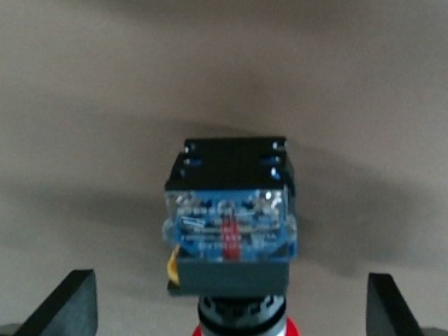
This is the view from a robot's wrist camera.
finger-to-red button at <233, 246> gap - 42 millimeters
